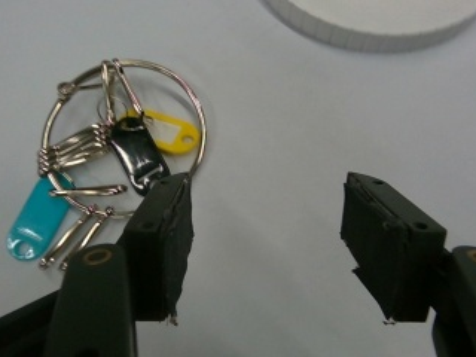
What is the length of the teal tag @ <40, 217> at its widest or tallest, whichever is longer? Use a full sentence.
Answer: Lengthwise, the teal tag @ <40, 217> comes in at around 3.4 cm.
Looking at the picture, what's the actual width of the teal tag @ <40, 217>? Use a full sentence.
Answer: The width of the teal tag @ <40, 217> is 2.1 cm.
